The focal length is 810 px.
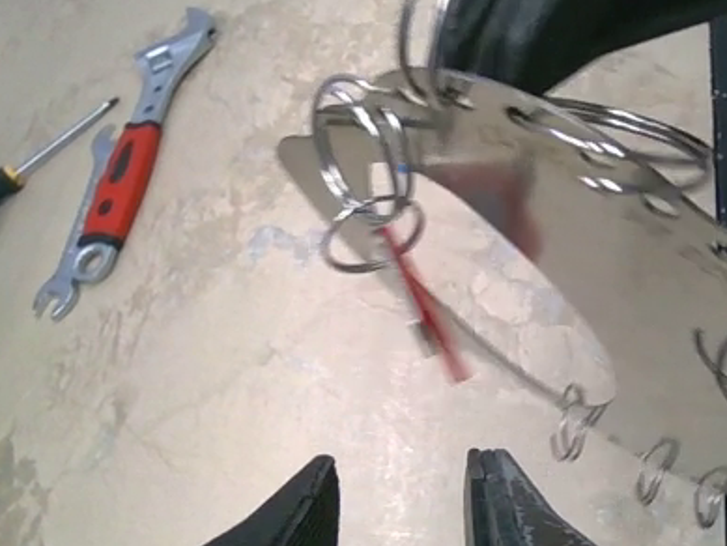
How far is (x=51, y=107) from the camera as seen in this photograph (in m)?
0.721

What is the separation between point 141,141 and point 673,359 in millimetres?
563

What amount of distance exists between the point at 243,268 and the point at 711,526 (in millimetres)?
323

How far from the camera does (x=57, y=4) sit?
2.670 feet

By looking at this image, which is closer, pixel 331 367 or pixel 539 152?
pixel 539 152

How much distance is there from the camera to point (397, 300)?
18.60 inches

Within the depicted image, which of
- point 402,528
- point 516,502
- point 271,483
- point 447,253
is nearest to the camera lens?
point 516,502

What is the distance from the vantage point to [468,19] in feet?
0.316

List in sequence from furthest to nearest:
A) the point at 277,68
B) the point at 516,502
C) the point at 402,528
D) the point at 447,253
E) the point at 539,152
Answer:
the point at 277,68 > the point at 447,253 > the point at 402,528 > the point at 516,502 > the point at 539,152

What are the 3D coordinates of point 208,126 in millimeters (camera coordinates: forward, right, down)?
(626, -113, -108)

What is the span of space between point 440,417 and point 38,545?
250 millimetres

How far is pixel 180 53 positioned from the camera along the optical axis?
2.192 feet

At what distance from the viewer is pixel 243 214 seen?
0.560 metres

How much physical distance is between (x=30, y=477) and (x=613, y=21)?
0.497 meters

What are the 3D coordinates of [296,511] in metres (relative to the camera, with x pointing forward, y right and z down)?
(0.113, -0.009, 0.034)

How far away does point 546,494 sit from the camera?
0.377m

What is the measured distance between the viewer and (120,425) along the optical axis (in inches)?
19.85

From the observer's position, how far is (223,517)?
1.445 ft

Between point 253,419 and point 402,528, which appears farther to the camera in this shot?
point 253,419

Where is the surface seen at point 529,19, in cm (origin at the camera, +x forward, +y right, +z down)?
(9.3, 1.9, -2.9)

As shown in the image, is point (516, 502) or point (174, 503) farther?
point (174, 503)

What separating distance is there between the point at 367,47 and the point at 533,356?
0.959 feet

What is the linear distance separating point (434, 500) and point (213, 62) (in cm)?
41.7
